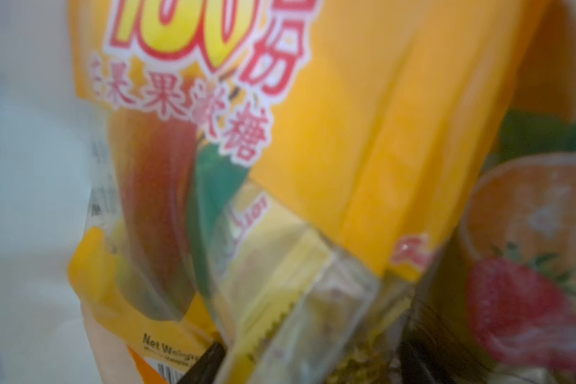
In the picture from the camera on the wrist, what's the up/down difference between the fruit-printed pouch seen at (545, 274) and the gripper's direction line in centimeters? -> up: 5.3 centimeters
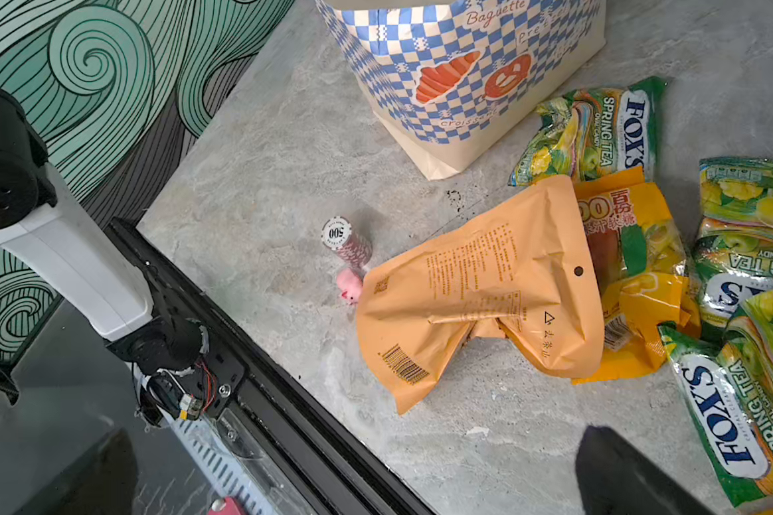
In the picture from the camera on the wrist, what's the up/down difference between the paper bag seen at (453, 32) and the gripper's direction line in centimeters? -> up: 3.7 centimeters
